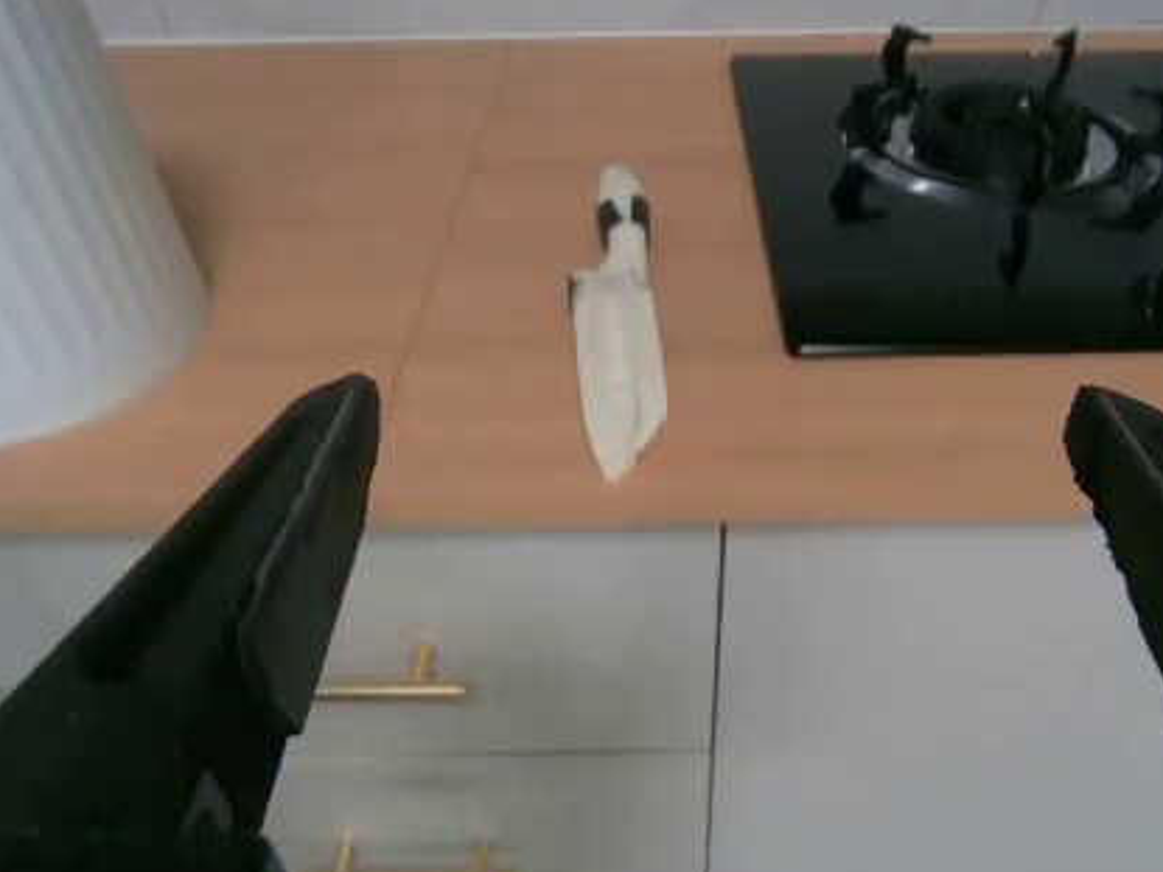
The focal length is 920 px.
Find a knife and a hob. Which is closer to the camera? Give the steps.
Knife: at (620, 349), depth ≈ 45.4 cm
Hob: at (1088, 208), depth ≈ 58.6 cm
Depths: 45.4 < 58.6
Answer: knife
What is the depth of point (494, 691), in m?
0.528
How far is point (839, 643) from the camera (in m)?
0.506
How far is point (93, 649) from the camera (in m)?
0.080
